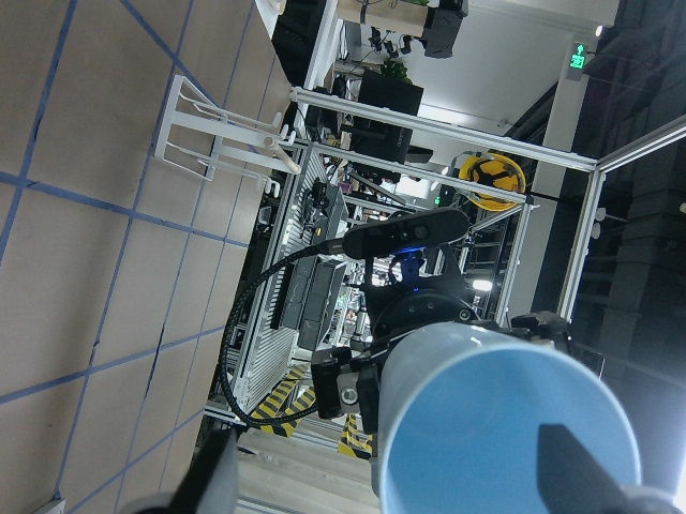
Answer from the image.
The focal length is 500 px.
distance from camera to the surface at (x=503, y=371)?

188 mm.

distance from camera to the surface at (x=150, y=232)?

809 mm.

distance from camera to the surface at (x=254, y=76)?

1109 mm.

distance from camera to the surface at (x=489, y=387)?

194 mm.

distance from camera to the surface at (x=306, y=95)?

1472 mm.

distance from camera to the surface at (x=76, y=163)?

577 mm.

